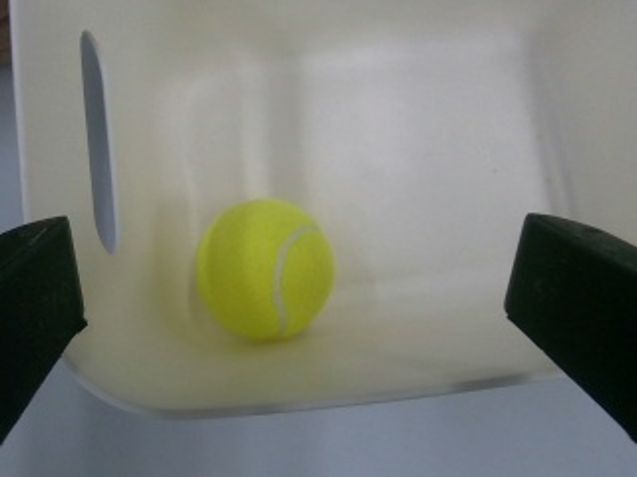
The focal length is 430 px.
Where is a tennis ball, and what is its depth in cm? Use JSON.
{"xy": [263, 257], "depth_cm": 21.3}
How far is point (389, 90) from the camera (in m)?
0.258
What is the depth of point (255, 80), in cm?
25.7
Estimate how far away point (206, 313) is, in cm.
22.8
